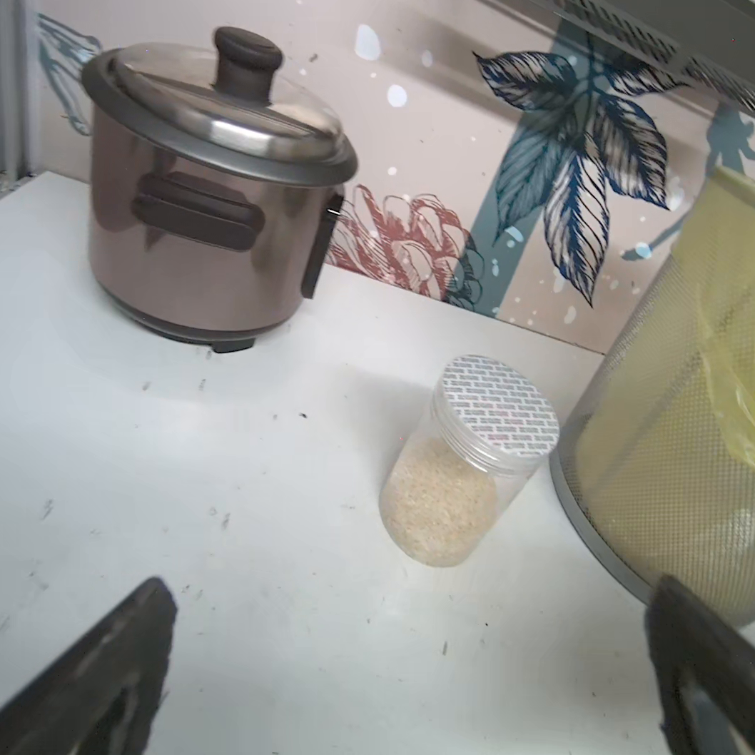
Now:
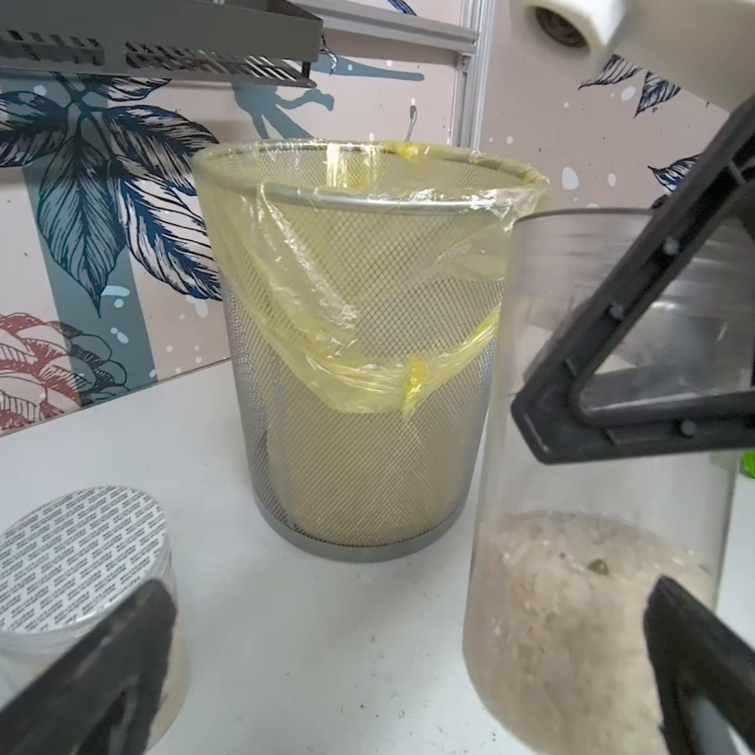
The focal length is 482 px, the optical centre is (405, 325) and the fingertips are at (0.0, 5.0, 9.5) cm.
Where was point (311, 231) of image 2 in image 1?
out of view
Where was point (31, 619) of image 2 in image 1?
[475, 424]
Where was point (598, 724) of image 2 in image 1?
out of view
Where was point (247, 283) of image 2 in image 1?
[718, 296]
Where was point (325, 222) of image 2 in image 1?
out of view
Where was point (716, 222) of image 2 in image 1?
out of view
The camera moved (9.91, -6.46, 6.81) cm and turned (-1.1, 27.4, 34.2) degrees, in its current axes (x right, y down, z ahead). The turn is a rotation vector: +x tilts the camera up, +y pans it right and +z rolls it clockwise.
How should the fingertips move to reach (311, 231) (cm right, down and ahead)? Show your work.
Match in image 1: out of view, so can't triangulate
Estimated depth ≈ 26.6 cm
Right of the camera ≈ -5.2 cm
Down from the camera ≈ -4.9 cm
From the fingertips = (right, down, depth) - fingertips = (-5.2, -4.9, 26.6) - (0.0, 5.0, 9.5) = (-5.2, -9.9, 17.1) cm
Would the fingertips close on that exact spot? no
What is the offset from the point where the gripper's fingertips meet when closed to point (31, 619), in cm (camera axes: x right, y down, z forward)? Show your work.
Match in image 1: (475, 424)
Lens distortion: small
Without the rotation = (475, 424) rotated by (1.1, -27.4, -34.2) degrees = (296, 428)
Disparity in x = 296 - 31 = 265 px
Pixels from centre = 296 - 405 = -109 px
Depth = (focal length × move right - pixels from centre × move ahead) / disparity = (482 × 9.91 - (-109) × 6.81) / 265 = (4776.62 - (-742.29)) / 265 = 5518.91 / 265 = 20.8 cm
Right of the camera ≈ -16.2 cm
Down from the camera ≈ 11.9 cm
From the fingertips = (right, down, depth) - fingertips = (-16.2, 11.9, 20.8) - (0.0, 5.0, 9.5) = (-16.2, 6.9, 11.3) cm
Would the fingertips close on that exact spot? no
